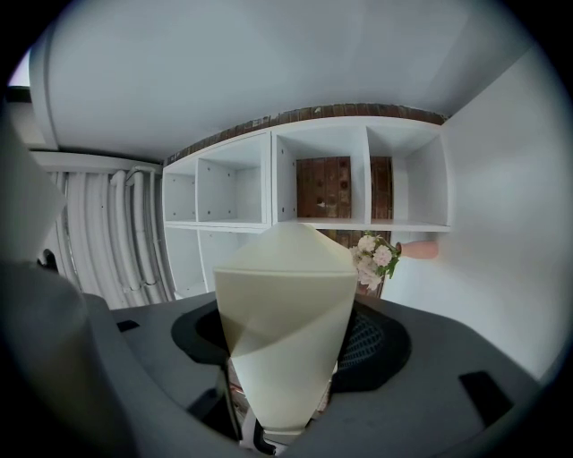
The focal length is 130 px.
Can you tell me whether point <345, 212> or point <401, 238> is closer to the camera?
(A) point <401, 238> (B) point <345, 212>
A
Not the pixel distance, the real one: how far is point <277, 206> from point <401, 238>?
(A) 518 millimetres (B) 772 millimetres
A
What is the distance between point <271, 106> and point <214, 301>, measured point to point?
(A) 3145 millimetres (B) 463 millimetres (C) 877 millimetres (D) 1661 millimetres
C
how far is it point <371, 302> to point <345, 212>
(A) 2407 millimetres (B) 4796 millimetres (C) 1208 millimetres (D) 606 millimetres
D
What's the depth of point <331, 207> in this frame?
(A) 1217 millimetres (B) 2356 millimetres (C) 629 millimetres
C
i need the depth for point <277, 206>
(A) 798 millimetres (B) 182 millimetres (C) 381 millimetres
C
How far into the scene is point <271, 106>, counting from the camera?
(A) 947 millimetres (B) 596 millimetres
B
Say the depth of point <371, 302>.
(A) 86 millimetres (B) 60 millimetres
B
